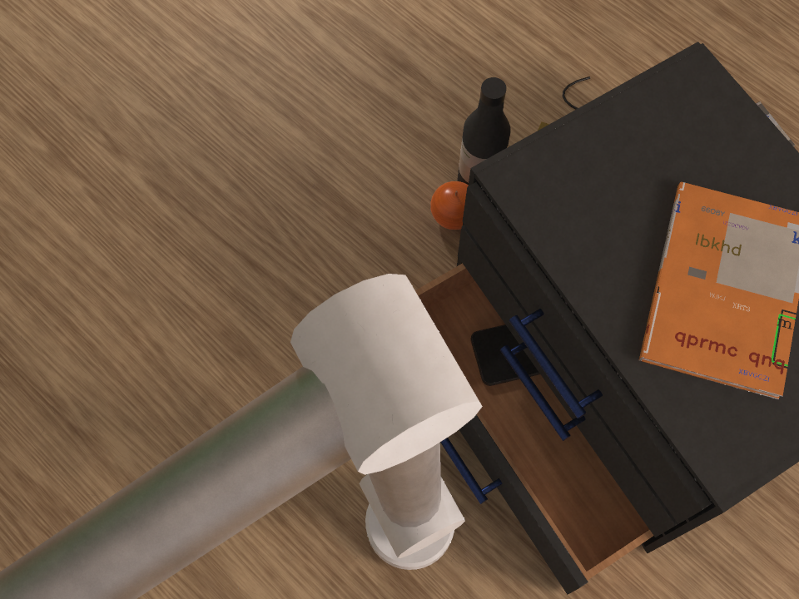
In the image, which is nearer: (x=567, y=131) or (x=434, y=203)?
(x=567, y=131)

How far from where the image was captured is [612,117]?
3.531ft

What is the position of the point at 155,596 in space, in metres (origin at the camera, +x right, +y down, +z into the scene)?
(-0.291, 0.354, 1.181)

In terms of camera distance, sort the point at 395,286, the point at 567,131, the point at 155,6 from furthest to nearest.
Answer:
the point at 155,6, the point at 567,131, the point at 395,286

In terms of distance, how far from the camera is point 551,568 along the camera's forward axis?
1.178 metres

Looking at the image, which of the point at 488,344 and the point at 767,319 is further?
the point at 488,344

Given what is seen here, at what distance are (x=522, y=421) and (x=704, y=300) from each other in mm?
338

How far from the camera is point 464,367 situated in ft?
4.183

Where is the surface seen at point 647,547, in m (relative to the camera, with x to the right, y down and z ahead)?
(0.297, 0.297, 1.187)

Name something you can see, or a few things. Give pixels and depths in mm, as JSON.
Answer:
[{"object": "bottle", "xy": [484, 128], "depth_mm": 1222}]

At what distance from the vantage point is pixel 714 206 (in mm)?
1025

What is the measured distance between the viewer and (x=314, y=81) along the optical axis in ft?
4.743

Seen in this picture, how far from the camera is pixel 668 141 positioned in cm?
106.5

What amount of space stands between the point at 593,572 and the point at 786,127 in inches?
28.15

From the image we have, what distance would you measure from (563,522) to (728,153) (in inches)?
18.73

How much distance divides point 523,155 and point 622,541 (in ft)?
1.591

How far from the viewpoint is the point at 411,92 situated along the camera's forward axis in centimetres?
143.9

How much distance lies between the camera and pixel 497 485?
1.175 m
